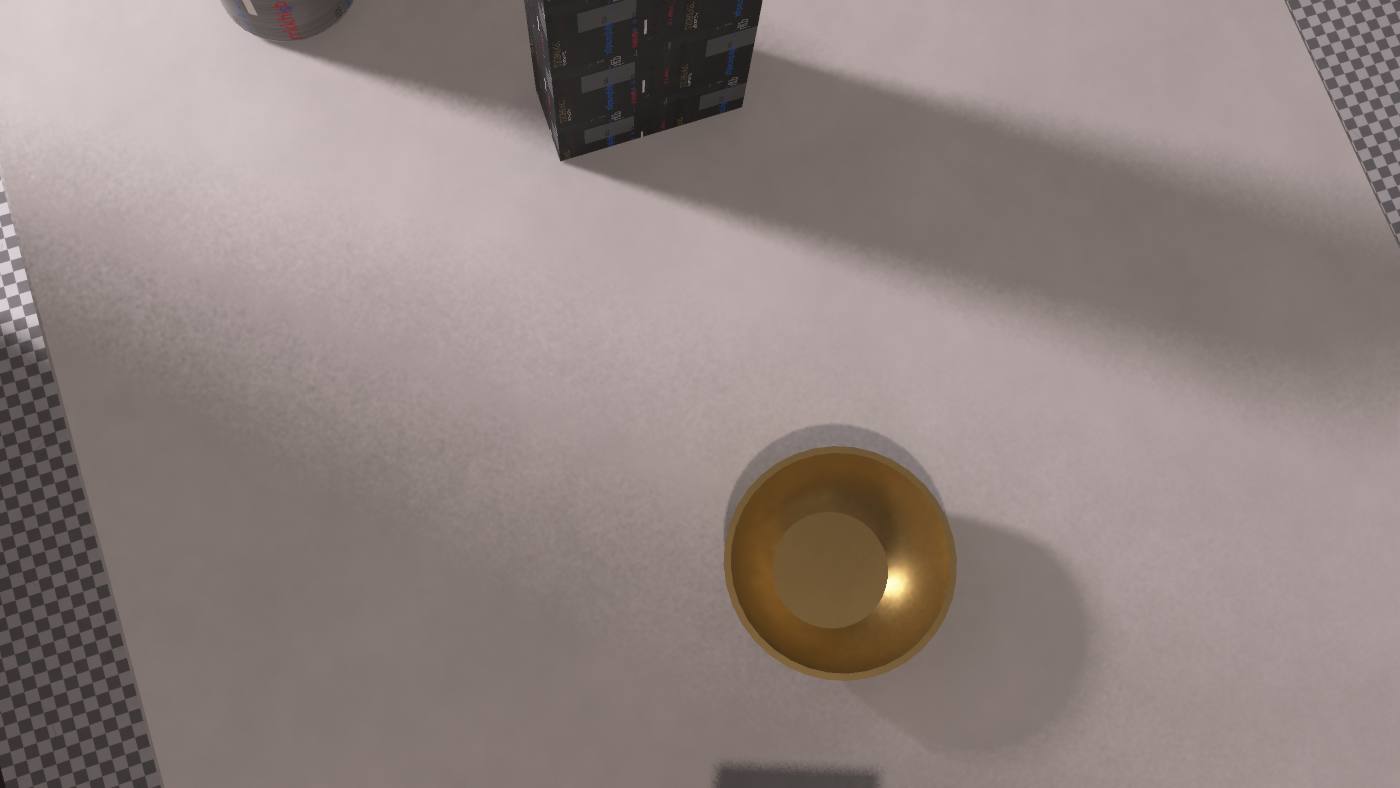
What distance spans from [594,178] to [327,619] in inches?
9.21

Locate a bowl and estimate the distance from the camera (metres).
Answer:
(840,563), 0.657 metres

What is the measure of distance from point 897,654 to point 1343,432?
0.794 feet

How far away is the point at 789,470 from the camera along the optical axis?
63.9 centimetres

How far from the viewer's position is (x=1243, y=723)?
65.4cm

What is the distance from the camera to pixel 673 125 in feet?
2.295

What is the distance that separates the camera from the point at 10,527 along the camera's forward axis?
124.9cm

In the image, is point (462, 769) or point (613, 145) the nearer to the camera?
point (462, 769)

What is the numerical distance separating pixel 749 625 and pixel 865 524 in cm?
7.9

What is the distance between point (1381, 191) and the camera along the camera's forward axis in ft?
4.539

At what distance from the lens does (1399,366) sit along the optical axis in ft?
2.280

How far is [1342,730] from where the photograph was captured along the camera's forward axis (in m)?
0.655

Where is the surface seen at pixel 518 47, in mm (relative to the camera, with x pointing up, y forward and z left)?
(165, 708, 87)

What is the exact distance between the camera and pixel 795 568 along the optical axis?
2.149 feet

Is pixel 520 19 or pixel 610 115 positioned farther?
pixel 520 19

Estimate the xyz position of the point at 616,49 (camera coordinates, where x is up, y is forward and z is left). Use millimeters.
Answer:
(140, 602, 34)

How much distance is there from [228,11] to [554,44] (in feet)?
0.658

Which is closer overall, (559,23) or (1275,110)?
(559,23)
